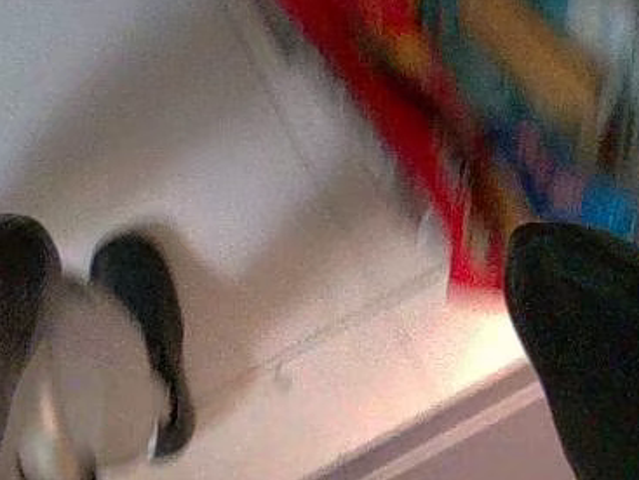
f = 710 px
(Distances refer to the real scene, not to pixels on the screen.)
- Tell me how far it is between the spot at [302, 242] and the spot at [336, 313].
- 7.6 cm
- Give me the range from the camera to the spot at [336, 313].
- 67.0 cm
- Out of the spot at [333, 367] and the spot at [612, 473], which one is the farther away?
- the spot at [333, 367]
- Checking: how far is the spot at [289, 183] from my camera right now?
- 63.6 cm
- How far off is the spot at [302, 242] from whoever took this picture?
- 65.1 cm
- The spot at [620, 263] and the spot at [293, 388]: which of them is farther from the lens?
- the spot at [293, 388]
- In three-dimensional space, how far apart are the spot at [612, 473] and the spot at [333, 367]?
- 60.2 cm
